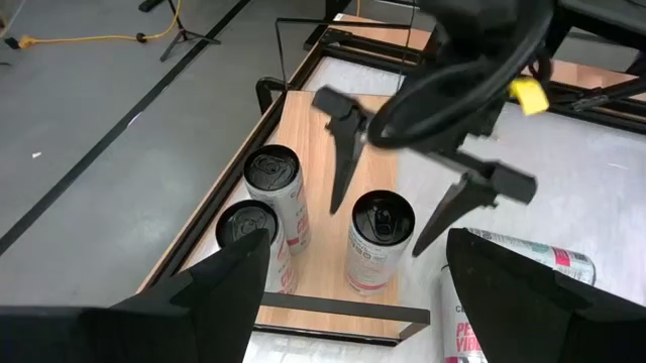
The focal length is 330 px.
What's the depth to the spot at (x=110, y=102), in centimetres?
187.7 cm.
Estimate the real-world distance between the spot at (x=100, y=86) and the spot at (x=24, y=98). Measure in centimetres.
42.6 cm.
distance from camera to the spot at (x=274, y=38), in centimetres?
217.0 cm.
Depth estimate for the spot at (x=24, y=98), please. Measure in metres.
1.909 m.
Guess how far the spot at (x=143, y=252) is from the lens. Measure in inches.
53.7 in.
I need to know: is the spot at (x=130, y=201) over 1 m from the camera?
Yes.
